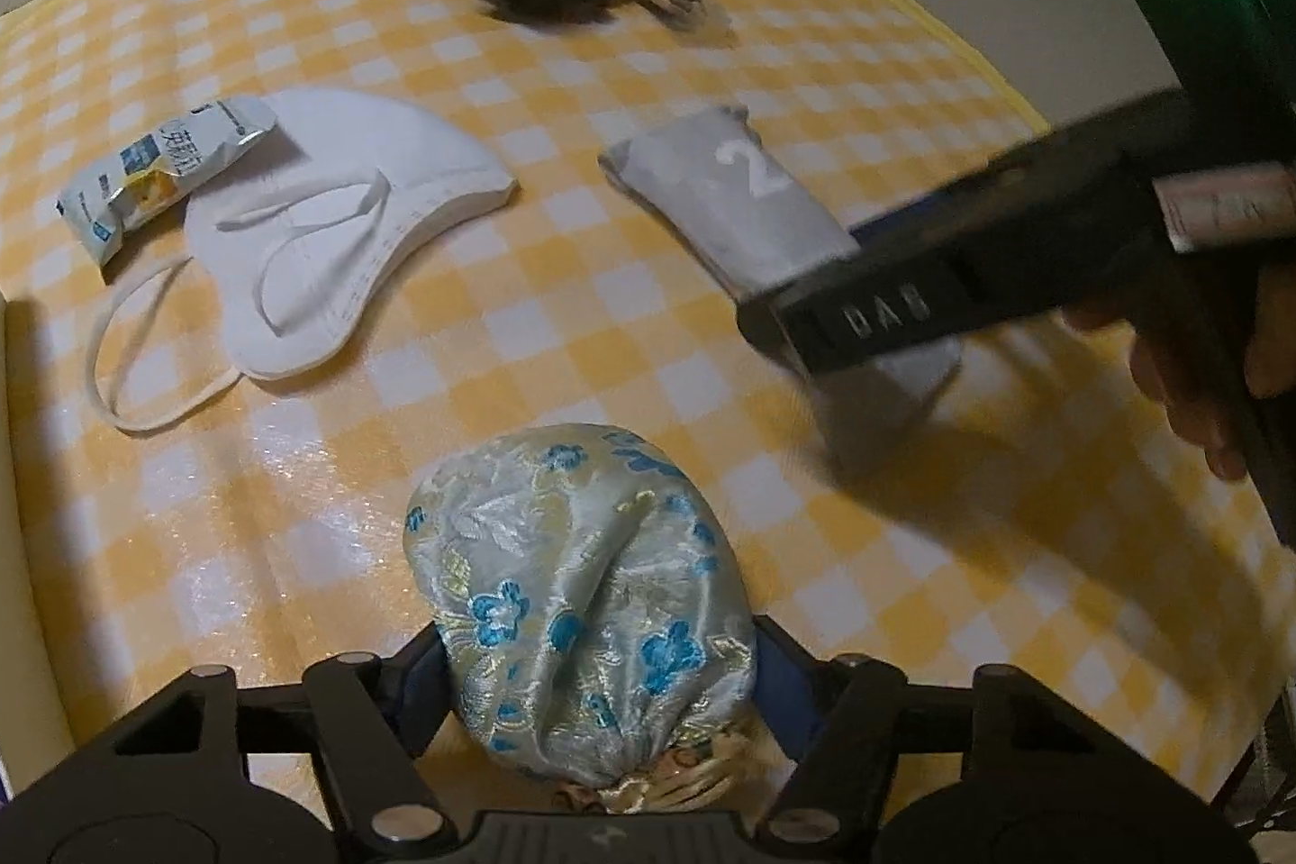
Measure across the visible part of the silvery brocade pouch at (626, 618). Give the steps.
Actual size ≈ 6.4 cm
Endpoints: (452, 676), (742, 581)
Apparent size = √((742 - 452)² + (676 - 581)²) = 305 px
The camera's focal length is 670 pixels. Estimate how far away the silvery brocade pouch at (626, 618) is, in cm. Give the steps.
Depth = focal length × actual size / apparent size = 670 × 6.4 / 305 = 14.1 cm
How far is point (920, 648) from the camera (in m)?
0.183
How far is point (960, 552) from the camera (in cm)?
19.8
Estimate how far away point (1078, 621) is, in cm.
19.6
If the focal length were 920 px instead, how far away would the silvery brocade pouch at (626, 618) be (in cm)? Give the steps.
Depth = focal length × actual size / apparent size = 920 × 6.4 / 305 = 19.3 cm
